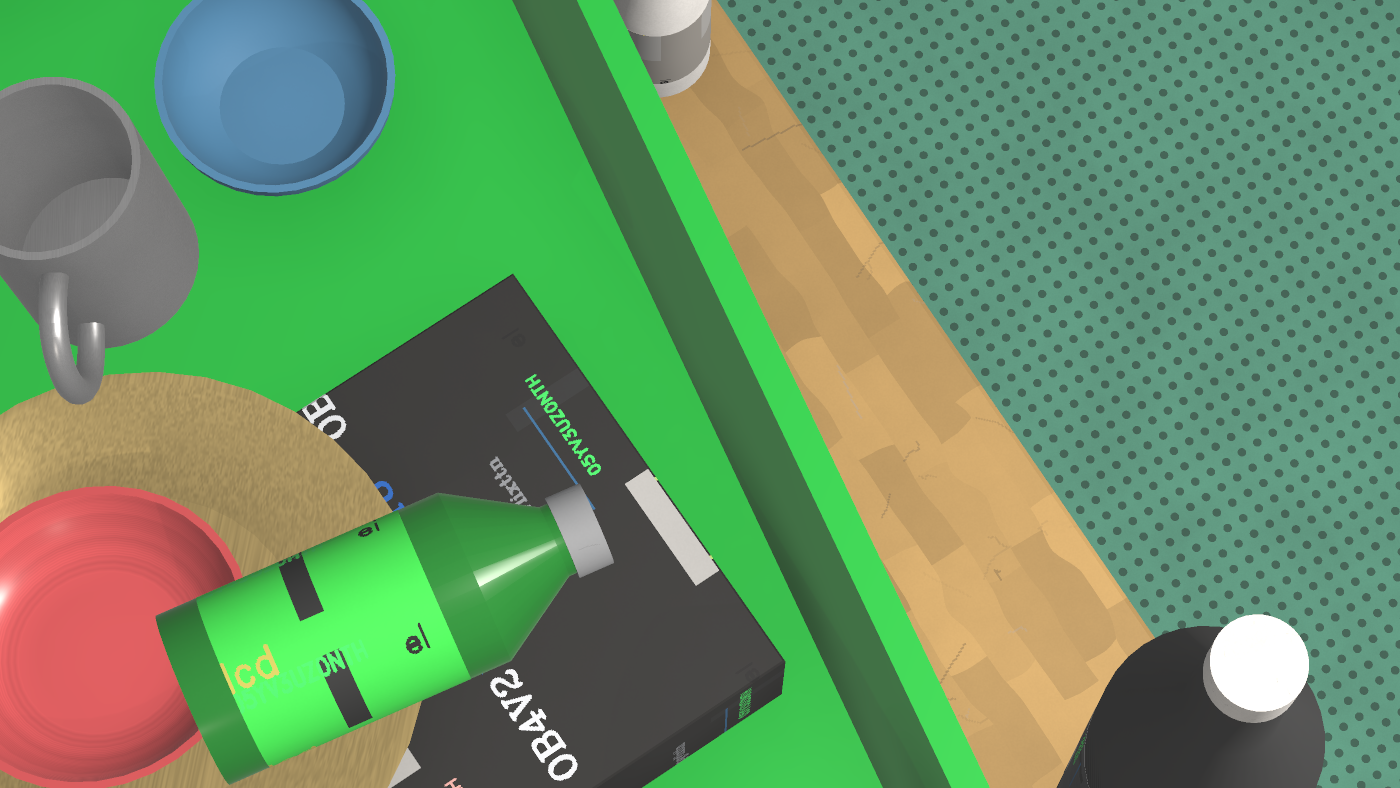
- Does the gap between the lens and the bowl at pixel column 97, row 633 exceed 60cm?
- Yes.
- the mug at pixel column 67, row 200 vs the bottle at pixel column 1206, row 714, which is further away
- The mug is more distant.
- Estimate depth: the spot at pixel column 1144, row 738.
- Depth: 126cm.
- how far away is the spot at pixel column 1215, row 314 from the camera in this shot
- 227cm, roughly.
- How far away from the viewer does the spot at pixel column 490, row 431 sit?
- 145cm.
